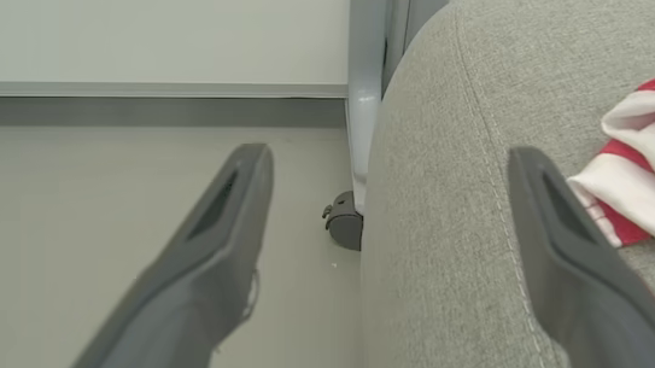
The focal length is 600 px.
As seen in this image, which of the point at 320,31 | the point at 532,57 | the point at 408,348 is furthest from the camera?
the point at 320,31

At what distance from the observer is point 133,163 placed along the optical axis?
71.5 cm

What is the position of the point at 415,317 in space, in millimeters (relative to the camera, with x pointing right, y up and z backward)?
(36, -54, -244)

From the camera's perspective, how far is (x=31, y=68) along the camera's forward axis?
0.685 m

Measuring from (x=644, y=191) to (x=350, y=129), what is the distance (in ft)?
1.552

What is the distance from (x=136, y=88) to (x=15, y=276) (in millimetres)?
240

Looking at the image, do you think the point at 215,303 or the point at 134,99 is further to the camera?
the point at 134,99

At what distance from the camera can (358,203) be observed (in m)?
0.585

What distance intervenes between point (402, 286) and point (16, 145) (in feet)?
2.062

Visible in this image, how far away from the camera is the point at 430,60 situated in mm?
328

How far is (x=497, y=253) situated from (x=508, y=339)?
3.3 centimetres

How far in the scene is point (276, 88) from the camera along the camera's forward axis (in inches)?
27.94

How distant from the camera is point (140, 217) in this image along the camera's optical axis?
65.2 cm

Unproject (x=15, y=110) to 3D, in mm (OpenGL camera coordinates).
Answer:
(-406, 96, -785)

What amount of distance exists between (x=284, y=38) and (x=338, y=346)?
336 mm

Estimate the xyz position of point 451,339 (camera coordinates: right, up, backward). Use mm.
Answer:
(44, -55, -215)

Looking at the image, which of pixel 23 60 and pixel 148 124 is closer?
pixel 23 60

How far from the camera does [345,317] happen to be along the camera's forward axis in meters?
0.563

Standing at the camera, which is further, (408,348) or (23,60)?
(23,60)

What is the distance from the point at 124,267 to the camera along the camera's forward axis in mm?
606

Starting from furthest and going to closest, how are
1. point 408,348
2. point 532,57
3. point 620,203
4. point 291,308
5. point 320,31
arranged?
point 320,31 > point 291,308 > point 532,57 > point 408,348 > point 620,203

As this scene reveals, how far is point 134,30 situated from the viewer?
25.73 inches

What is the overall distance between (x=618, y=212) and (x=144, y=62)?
0.599m
